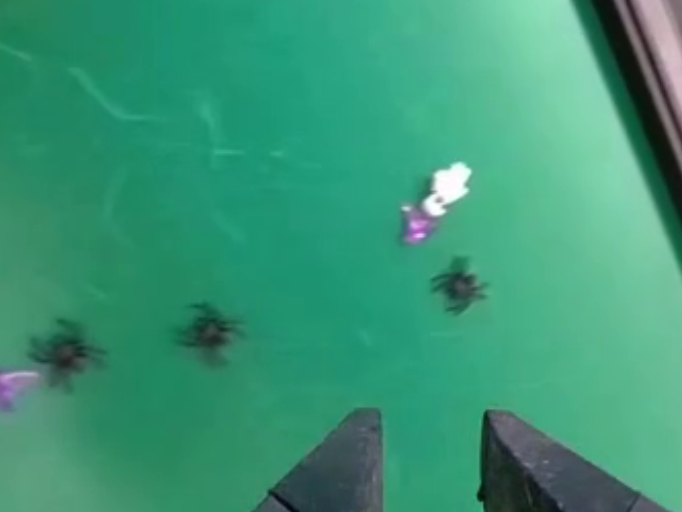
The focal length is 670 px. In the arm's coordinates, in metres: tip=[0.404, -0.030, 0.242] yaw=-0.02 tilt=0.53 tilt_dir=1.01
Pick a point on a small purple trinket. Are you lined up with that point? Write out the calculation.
Small purple trinket: pixel (7, 381)
Going straight down, the gripper lands at: (264, 410)
Gap right in the picture ≈ -0.118 m
Gap up in the picture ≈ 0.014 m
Picture right, in the arm's axes = (cos(yaw), sin(yaw)) = (cos(-0.02), sin(-0.02)) = (1.000, -0.020)
Picture up, in the arm's axes = (-sin(yaw), cos(yaw)) = (0.020, 1.000)
Move = gap right × picture right + gap up × picture up = -0.118 × (1.000, -0.020) + 0.014 × (0.020, 1.000) = (-0.118, 0.016) m
Goal = tip + move = (0.404, -0.030) + (-0.118, 0.016) = (0.286, -0.014) m
Length of the move = √((-0.118)² + 0.016²) = 0.119 m
Lined up (within 0.02 m)? 0.119 ≥ 0.02, so no
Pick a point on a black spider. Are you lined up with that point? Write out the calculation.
Black spider: pixel (66, 355)
Going straight down, the gripper lands at: (264, 410)
Gap right in the picture ≈ -0.094 m
Gap up in the picture ≈ 0.026 m
Picture right, in the arm's axes = (cos(yaw), sin(yaw)) = (cos(-0.02), sin(-0.02)) = (1.000, -0.020)
Picture up, in the arm's axes = (-sin(yaw), cos(yaw)) = (0.020, 1.000)
Move = gap right × picture right + gap up × picture up = -0.094 × (1.000, -0.020) + 0.026 × (0.020, 1.000) = (-0.093, 0.028) m
Goal = tip + move = (0.404, -0.030) + (-0.093, 0.028) = (0.311, -0.002) m
Length of the move = √((-0.093)² + 0.028²) = 0.097 m
Lined up (within 0.02 m)? 0.097 ≥ 0.02, so no
